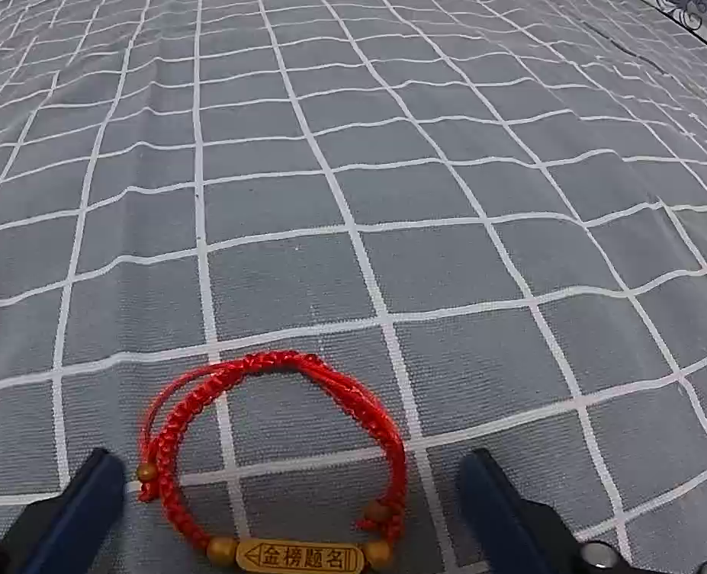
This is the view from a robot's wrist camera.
**Question:** In this picture, how far from the camera is the surface at (437, 273)? I need it in centimeters.
**Answer:** about 15.0 centimeters

**Question:** Which of the two, the surface at (433, 214) or the surface at (507, 123), is further from the camera?
**Answer:** the surface at (507, 123)

**Question:** What's the straight distance from the surface at (618, 303) over to the surface at (433, 214)? I need it in centimeters.
**Answer:** about 7.5 centimeters

**Question:** Who's farther from the camera here, the surface at (574, 573) or the surface at (599, 447)?
**Answer:** the surface at (599, 447)

**Question:** Please report the distance between the lens and the surface at (618, 303). I need it in centimeters.
**Answer:** about 14.9 centimeters

**Question:** Distance of the surface at (359, 207) from the lens? I need it in centimeters.
**Answer:** about 16.7 centimeters

